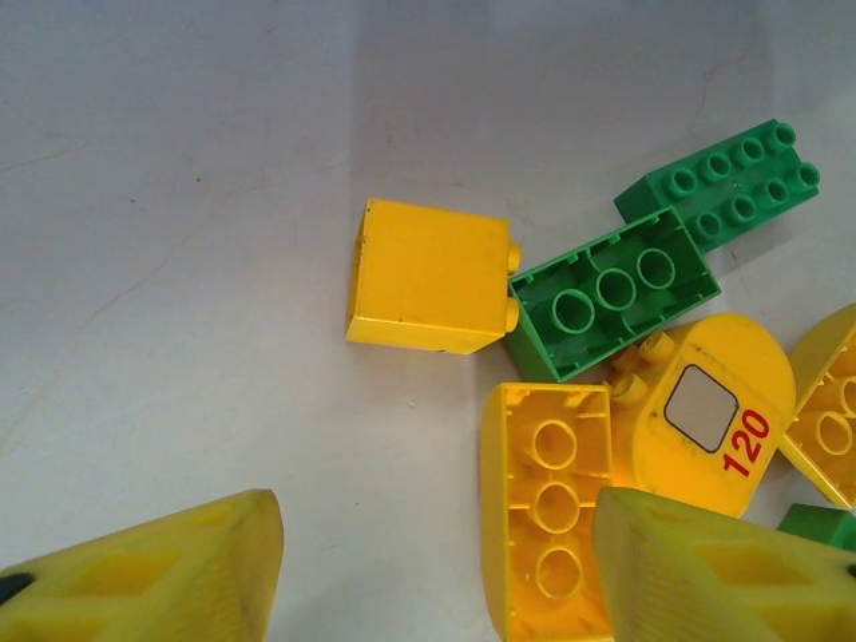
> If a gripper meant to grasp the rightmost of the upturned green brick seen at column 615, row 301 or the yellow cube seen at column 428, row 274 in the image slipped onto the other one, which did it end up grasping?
The yellow cube.
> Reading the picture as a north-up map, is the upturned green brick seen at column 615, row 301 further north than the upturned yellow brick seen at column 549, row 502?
Yes.
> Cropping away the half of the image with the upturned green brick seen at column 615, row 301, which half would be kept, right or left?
Left.
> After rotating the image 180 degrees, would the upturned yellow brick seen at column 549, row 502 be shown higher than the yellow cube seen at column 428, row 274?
Yes.
